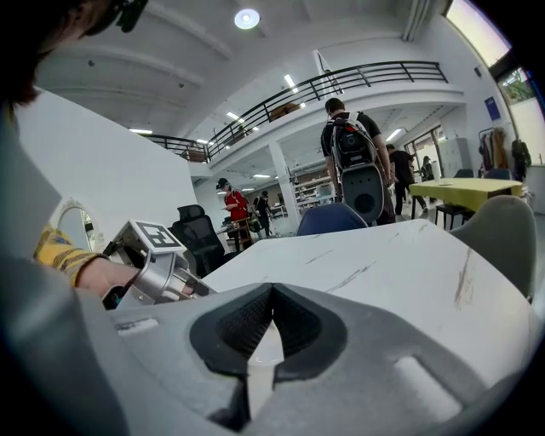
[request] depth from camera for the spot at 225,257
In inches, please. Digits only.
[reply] 57.9
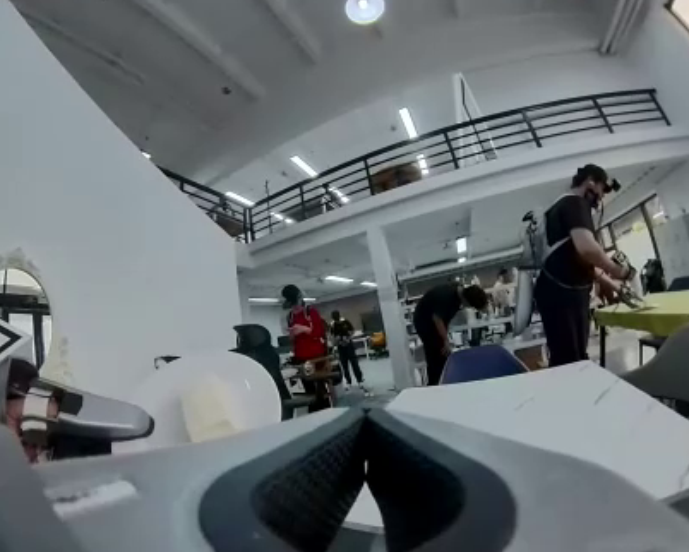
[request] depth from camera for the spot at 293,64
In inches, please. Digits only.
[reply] 158.9
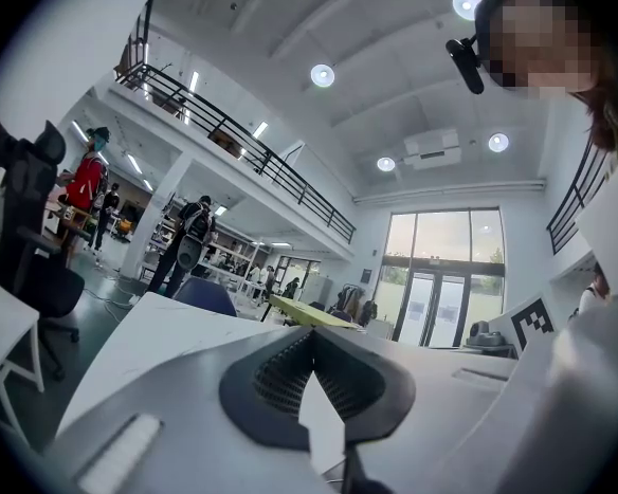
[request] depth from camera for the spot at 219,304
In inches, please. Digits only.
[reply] 35.2
